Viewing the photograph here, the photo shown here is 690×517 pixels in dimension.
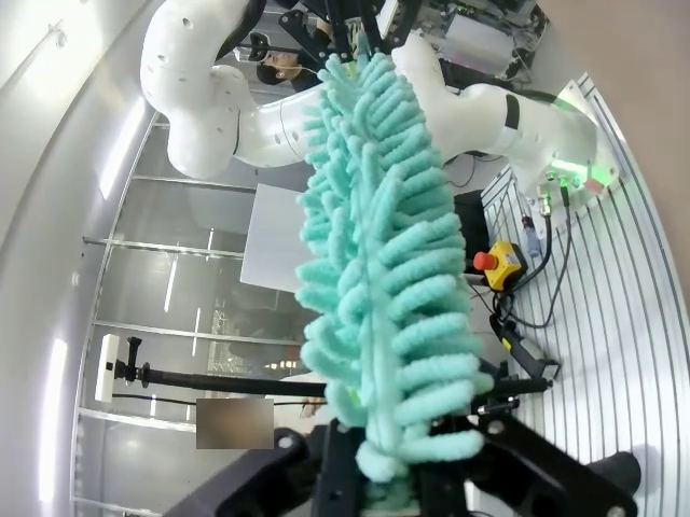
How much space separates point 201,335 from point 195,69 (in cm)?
232.3

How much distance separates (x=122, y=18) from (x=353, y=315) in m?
3.049

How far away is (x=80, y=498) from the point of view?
1.778m

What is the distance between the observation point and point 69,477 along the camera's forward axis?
185.9 cm

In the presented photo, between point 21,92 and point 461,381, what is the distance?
231.9 cm

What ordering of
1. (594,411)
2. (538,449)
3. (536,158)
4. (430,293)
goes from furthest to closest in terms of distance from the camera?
1. (536,158)
2. (594,411)
3. (430,293)
4. (538,449)

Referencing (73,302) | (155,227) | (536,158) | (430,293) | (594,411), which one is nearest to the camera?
(430,293)

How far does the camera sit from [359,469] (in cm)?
9.1

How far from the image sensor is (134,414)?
82.52 inches

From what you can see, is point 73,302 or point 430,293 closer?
point 430,293

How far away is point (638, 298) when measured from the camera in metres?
0.371

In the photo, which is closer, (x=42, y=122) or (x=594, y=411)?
(x=594, y=411)

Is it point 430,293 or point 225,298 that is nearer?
point 430,293

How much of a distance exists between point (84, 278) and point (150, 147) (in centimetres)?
126.2

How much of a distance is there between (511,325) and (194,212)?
2703 mm

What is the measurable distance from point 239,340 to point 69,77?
6.806ft

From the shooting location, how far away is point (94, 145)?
89.02 inches

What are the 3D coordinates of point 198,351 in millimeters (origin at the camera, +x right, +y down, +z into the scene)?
(-924, 559, 2485)

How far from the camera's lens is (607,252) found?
43.2 cm

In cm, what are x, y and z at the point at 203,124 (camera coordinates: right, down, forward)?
(-18.6, -20.1, 50.1)

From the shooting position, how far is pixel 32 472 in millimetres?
1616

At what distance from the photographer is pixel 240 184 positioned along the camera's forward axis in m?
3.029

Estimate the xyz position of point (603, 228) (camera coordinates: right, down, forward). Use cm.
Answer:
(36.1, -5.4, 44.3)
